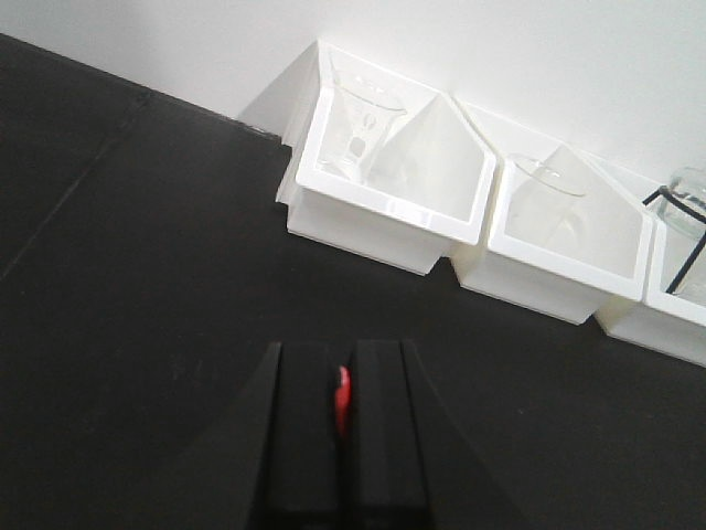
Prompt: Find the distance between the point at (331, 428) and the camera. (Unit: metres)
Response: 0.089 m

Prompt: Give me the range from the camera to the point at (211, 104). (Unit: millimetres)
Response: 583 mm

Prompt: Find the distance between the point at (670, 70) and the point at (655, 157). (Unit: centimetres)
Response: 10.5 cm

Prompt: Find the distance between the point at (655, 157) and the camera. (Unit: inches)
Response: 26.0 in

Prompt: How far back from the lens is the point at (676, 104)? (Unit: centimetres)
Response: 62.7 cm

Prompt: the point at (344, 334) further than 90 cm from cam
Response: no

